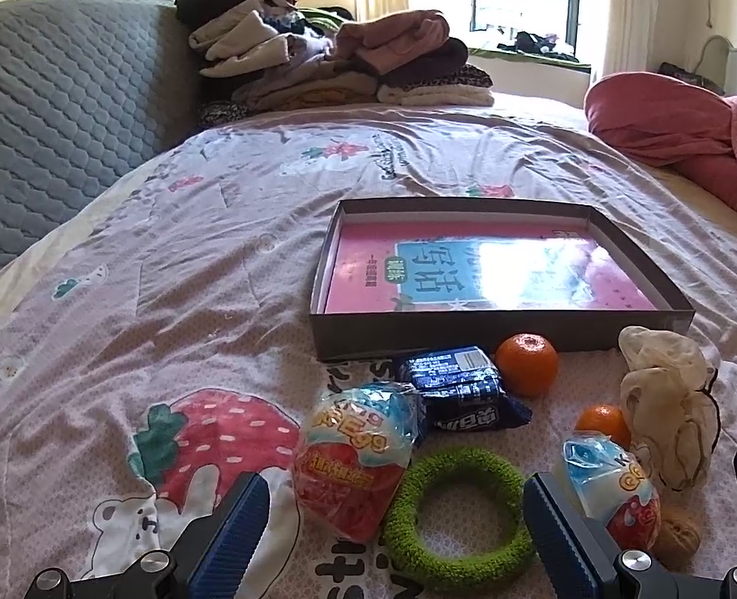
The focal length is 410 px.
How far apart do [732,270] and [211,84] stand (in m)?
1.515

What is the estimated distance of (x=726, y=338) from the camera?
27.0 cm

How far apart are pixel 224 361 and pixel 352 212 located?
24.1 centimetres

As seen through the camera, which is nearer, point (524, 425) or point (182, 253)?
point (524, 425)

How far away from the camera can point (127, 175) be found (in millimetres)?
816

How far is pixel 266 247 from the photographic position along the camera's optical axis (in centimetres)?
41.9

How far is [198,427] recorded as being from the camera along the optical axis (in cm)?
22.3

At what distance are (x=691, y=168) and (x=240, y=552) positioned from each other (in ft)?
3.460

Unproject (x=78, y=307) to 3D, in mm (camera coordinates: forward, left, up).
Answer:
(345, 299, 6)

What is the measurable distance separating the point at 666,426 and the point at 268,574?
215 mm

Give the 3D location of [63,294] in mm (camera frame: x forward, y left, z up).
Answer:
(366, 342, 22)

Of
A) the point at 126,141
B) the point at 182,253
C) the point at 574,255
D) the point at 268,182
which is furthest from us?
the point at 126,141

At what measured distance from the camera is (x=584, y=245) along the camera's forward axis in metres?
0.407

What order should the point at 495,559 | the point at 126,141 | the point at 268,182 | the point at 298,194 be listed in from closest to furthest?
1. the point at 495,559
2. the point at 298,194
3. the point at 268,182
4. the point at 126,141

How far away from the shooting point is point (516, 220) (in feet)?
1.485

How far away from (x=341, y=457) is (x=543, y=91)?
3.181m

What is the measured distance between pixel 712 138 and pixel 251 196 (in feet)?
3.197

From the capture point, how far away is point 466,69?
1.242 m

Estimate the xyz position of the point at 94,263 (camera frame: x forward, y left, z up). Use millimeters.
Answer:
(423, 337, 60)

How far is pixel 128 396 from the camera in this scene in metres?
0.245

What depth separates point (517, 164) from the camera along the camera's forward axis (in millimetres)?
632

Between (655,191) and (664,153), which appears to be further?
(664,153)

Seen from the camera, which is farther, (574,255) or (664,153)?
(664,153)
